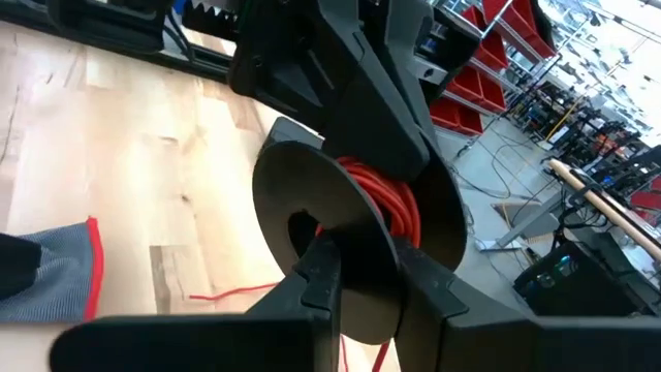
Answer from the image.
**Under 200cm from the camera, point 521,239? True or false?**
false

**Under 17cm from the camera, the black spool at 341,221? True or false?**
true

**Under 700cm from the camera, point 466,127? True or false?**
true

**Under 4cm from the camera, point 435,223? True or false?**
false

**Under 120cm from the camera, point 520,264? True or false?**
false

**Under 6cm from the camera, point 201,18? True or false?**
false

